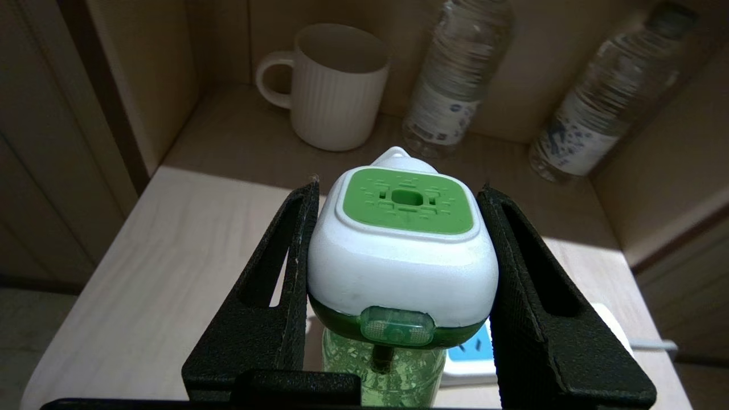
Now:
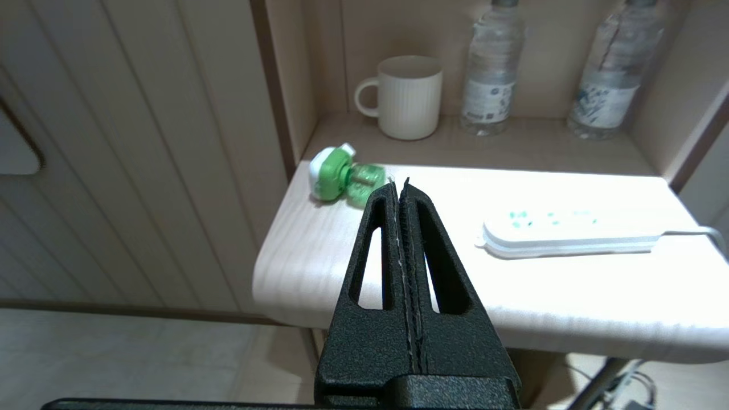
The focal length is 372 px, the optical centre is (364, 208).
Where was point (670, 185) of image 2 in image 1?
[631, 267]
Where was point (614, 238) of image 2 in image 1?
hidden
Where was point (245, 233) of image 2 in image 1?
[109, 203]
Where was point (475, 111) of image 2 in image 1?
[425, 127]
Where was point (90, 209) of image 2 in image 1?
out of view
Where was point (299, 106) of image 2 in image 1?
[160, 80]
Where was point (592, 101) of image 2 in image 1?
[568, 141]
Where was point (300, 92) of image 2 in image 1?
[163, 56]
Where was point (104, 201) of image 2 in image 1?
out of view
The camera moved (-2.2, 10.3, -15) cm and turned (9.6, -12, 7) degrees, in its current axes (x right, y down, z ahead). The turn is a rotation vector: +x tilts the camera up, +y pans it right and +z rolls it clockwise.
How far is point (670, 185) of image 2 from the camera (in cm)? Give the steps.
Match in image 1: (631, 267)
Lens distortion: small
Corrected for the turn = (631, 267) rotated by (-9.6, 12, -7) degrees = (799, 306)
Disparity in x = 799 − 670 = 129 px
Pixels from centre = 799 − 364 = 435 px
Depth = (focal length × move right − pixels from centre × move ahead) / disparity = (372 × (-2.2) − 435 × (-15)) / 129 = (-818.4 − (-6525)) / 129 = 5706.6 / 129 = 44.2 cm
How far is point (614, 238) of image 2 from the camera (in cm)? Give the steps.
Match in image 1: hidden, so can't triangulate
Estimated depth ≈ 36.0 cm
